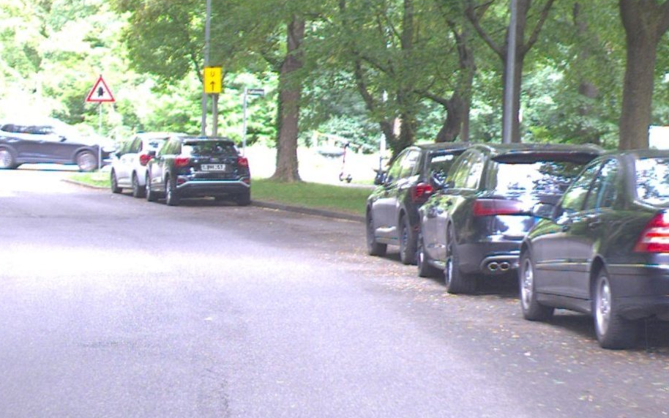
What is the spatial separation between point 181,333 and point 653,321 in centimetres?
404

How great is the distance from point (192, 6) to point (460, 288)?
36036 mm

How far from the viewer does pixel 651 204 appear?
57.0 ft

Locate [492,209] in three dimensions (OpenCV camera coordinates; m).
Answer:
(1.46, 0.00, 23.17)

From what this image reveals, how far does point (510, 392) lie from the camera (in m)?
15.0

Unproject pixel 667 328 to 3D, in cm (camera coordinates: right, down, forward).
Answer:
(234, 84, 1761)

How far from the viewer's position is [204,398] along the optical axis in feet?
48.5

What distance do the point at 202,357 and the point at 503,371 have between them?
7.49 feet

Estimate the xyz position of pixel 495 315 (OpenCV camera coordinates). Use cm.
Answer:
(137, 90, 2133)

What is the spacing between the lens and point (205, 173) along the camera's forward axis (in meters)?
54.3

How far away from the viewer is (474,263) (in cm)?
2347

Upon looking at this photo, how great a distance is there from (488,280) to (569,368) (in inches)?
277

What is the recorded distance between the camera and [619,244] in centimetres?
1716

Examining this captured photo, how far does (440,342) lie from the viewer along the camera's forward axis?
734 inches

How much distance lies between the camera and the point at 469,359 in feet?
56.4

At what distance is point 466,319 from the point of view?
20923 mm
